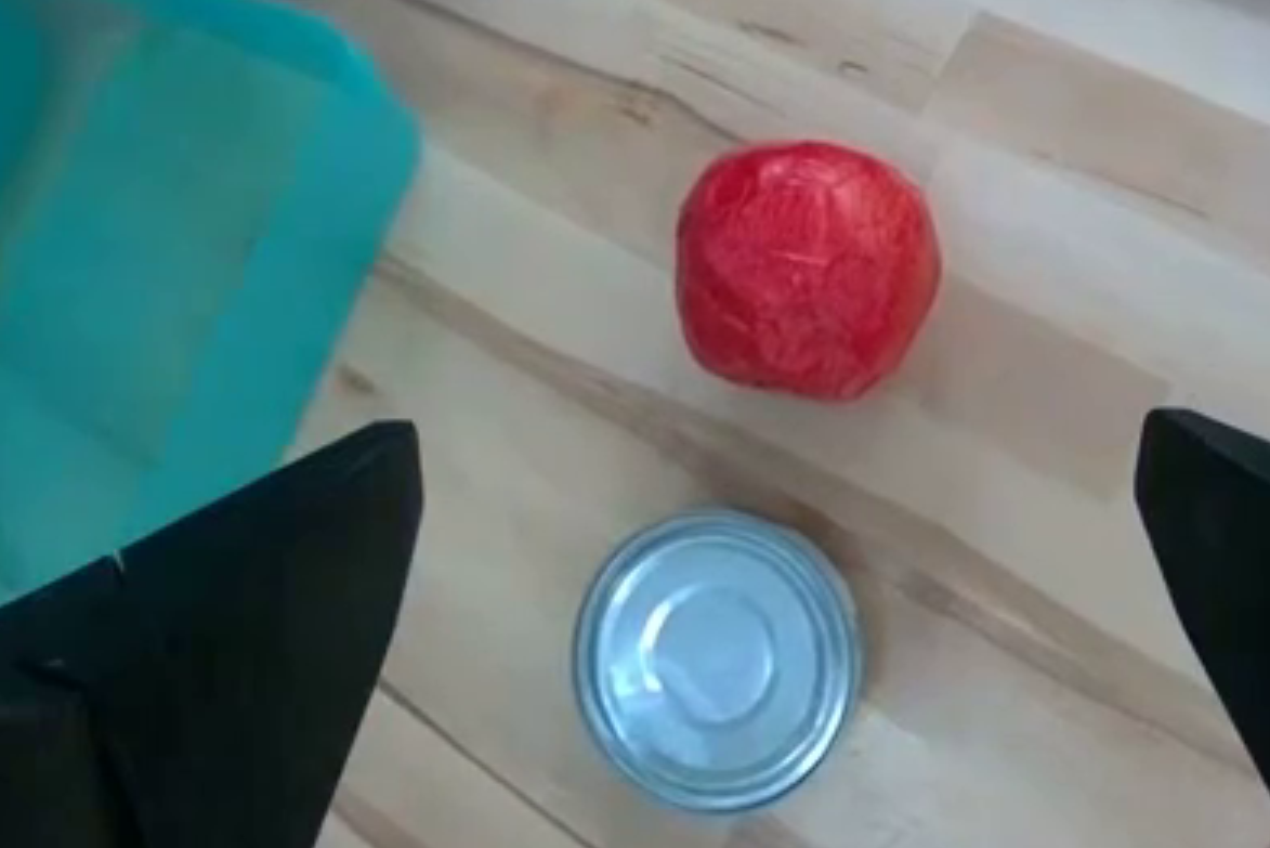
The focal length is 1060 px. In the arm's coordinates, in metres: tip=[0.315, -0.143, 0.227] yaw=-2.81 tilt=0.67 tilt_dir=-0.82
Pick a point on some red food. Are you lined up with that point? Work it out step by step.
Red food: pixel (810, 255)
Where the gripper would land if lowered straight down: (973, 531)
Offset right in the image: about -0.033 m
Offset up in the image: about 0.071 m
Image right, in the arm's axes = (cos(yaw), sin(yaw)) = (cos(-2.81), sin(-2.81)) = (-0.946, -0.326)
Image up, in the arm's axes = (-sin(yaw), cos(yaw)) = (0.326, -0.946)
Move = offset right * image right + offset up * image up = -0.033 * (-0.946, -0.326) + 0.071 * (0.326, -0.946) = (0.054, -0.056) m
New position = tip + move = (0.315, -0.143) + (0.054, -0.056) = (0.369, -0.199) m
Distance to move = sqrt(0.054^2 + (-0.056)^2) = 0.078 m
Lined up (within 0.02 m)? 0.078 >= 0.02, so no
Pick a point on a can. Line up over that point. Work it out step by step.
Can: pixel (716, 628)
Where the gripper would land if lowered straight down: (973, 531)
Offset right in the image: about -0.072 m
Offset up in the image: about -0.028 m
Image right, in the arm's axes = (cos(yaw), sin(yaw)) = (cos(-2.81), sin(-2.81)) = (-0.946, -0.326)
Image up, in the arm's axes = (-sin(yaw), cos(yaw)) = (0.326, -0.946)
Move = offset right * image right + offset up * image up = -0.072 * (-0.946, -0.326) + (-0.028) * (0.326, -0.946) = (0.059, 0.050) m
New position = tip + move = (0.315, -0.143) + (0.059, 0.050) = (0.374, -0.093) m
Distance to move = sqrt(0.059^2 + 0.050^2) = 0.077 m
Already lined up (within 0.02 m)? 0.077 >= 0.02, so no
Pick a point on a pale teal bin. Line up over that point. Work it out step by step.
Pale teal bin: pixel (115, 173)
Where the gripper would land if lowered straight down: (973, 531)
Offset right in the image: about -0.343 m
Offset up in the image: about 0.149 m
Image right, in the arm's axes = (cos(yaw), sin(yaw)) = (cos(-2.81), sin(-2.81)) = (-0.946, -0.326)
Image up, in the arm's axes = (-sin(yaw), cos(yaw)) = (0.326, -0.946)
Move = offset right * image right + offset up * image up = -0.343 * (-0.946, -0.326) + 0.149 * (0.326, -0.946) = (0.373, -0.029) m
New position = tip + move = (0.315, -0.143) + (0.373, -0.029) = (0.688, -0.172) m
Distance to move = sqrt(0.373^2 + (-0.029)^2) = 0.374 m
Already lined up (within 0.02 m)? 0.374 >= 0.02, so no
